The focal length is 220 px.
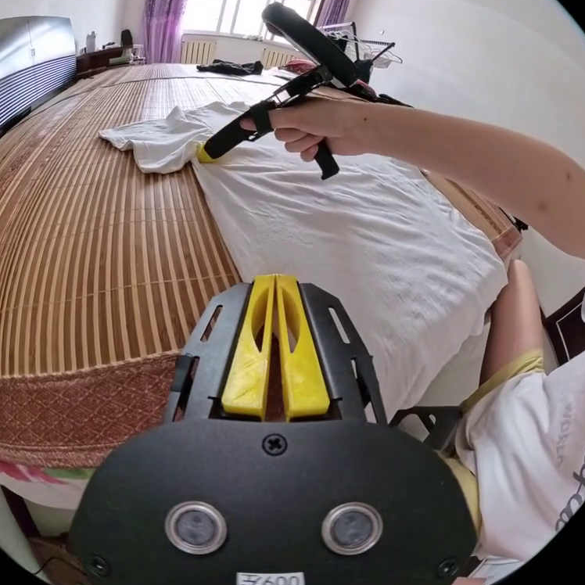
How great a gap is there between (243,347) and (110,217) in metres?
0.209

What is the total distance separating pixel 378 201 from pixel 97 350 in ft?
1.308

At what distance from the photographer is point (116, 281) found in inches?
5.52

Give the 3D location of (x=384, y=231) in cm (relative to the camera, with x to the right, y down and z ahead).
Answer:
(12.9, -8.4, 28.6)

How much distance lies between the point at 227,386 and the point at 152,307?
11.3 centimetres

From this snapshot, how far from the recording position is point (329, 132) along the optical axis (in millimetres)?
185

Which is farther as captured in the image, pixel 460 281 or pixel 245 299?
pixel 460 281

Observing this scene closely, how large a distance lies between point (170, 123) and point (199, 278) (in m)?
0.358

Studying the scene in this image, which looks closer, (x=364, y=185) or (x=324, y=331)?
(x=324, y=331)

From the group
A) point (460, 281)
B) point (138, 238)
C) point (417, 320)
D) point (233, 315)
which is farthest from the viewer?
point (460, 281)

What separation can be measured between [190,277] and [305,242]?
0.123 m

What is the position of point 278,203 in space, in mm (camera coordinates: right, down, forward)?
(-16, -107, 251)

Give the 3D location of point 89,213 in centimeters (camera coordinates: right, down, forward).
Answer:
(-21.3, -8.1, 15.9)

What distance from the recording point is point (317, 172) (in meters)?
0.321

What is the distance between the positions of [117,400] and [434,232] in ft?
1.523

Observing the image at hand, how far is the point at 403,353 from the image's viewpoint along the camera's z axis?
0.646 feet

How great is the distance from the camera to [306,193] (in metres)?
0.280

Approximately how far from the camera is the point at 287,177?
0.289m

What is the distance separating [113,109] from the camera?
0.941 feet

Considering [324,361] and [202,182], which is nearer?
[324,361]

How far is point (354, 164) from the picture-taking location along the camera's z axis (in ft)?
1.261

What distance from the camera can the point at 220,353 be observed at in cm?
7.7

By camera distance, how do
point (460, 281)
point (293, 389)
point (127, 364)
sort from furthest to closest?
point (460, 281)
point (127, 364)
point (293, 389)
